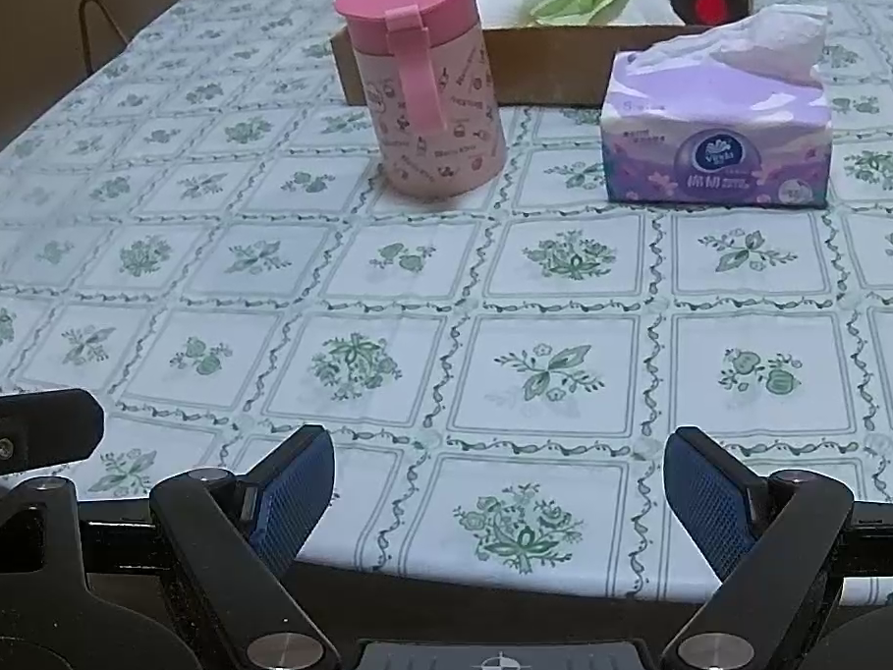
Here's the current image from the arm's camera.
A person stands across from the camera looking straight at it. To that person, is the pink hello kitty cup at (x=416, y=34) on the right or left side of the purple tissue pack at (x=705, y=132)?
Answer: right
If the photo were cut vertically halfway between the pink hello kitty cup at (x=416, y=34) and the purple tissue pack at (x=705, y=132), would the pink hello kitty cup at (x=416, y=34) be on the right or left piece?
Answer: left
